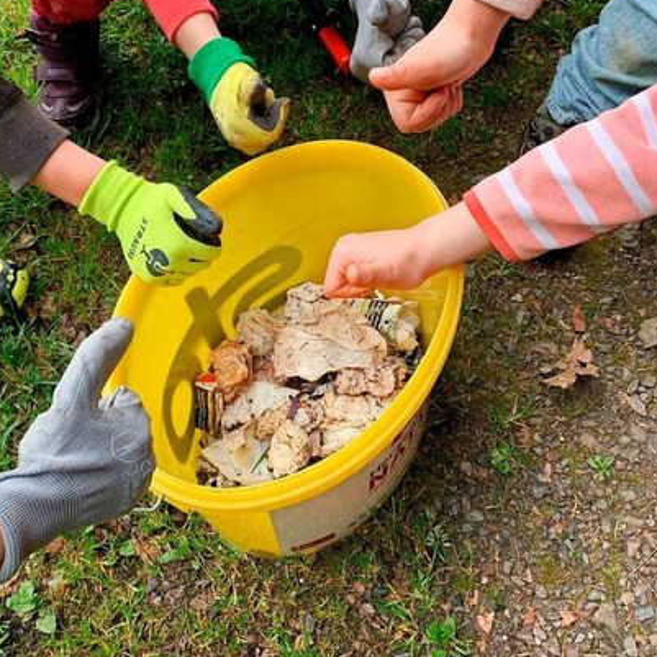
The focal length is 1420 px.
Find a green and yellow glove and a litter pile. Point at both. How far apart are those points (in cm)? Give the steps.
Green and yellow glove: at (154, 225), depth ≈ 110.9 cm
Litter pile: at (300, 382), depth ≈ 122.2 cm
Difference across the image ≈ 17.4 cm
Depth difference = 122.2 − 110.9 = 11.3 cm
Straight-line distance = √(difference across the image² + depth difference²) = √(17.4² + 11.3²) = 20.7 cm
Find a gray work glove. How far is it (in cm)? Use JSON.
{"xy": [72, 456], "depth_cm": 99.0}
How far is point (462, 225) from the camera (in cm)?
106.7
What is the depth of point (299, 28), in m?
1.457
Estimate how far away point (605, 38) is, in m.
1.198
